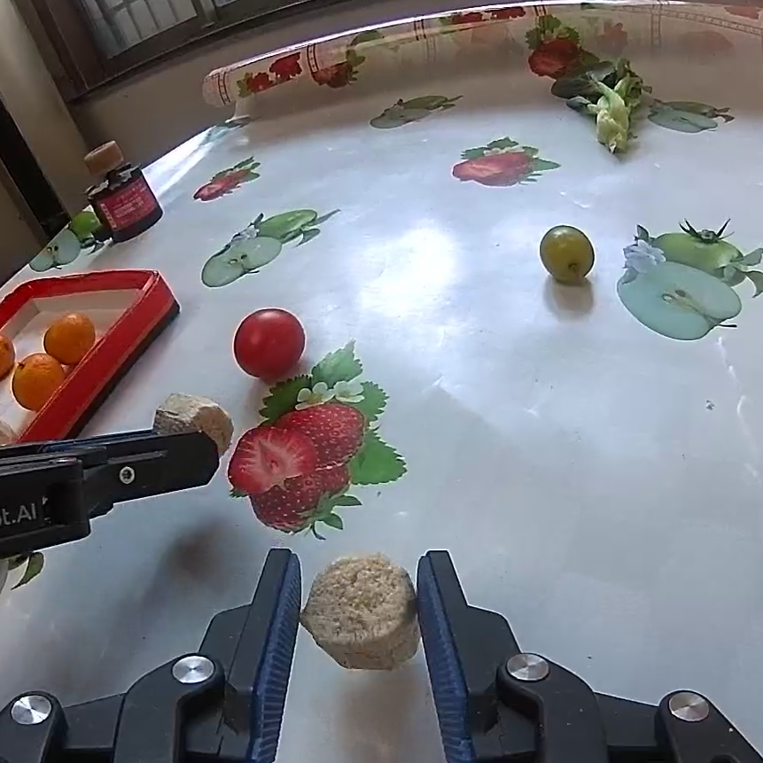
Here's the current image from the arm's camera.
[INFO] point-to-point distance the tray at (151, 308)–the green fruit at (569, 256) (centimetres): 22.9
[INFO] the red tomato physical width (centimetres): 3.1
